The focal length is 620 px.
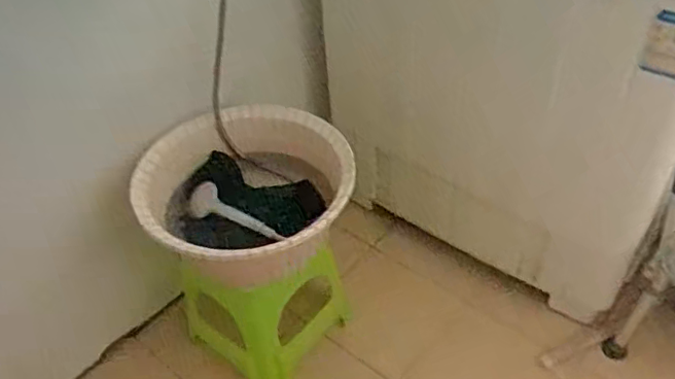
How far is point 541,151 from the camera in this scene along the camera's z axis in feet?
4.400

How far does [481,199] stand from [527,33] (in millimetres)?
494

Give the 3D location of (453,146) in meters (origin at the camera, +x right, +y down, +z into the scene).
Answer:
(0.278, -0.103, 1.489)

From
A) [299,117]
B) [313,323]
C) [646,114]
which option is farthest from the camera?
[313,323]

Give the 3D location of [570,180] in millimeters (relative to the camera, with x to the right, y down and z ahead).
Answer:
(511, -19, 1358)

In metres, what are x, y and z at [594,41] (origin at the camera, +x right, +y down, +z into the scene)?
(0.452, -0.260, 1.090)

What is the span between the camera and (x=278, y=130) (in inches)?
54.21

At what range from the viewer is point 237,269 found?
52.04 inches

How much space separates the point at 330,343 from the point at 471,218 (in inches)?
18.34

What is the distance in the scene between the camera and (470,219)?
5.085 feet

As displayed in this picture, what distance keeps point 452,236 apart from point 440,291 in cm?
14.6

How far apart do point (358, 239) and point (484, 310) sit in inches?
14.63

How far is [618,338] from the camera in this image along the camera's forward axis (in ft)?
4.779

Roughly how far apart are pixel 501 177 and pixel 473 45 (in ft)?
1.193

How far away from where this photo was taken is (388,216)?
1.674 meters

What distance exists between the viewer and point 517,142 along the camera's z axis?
1360mm

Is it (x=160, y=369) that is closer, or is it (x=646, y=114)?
(x=646, y=114)

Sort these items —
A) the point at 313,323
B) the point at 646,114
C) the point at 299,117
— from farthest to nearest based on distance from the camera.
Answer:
the point at 313,323 > the point at 299,117 > the point at 646,114

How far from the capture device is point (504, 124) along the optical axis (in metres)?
1.342

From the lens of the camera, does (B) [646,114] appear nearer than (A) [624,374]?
Yes

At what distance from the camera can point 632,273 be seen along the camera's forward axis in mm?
1400

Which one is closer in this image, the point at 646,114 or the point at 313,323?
the point at 646,114

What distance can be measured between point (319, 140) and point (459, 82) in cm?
32.3
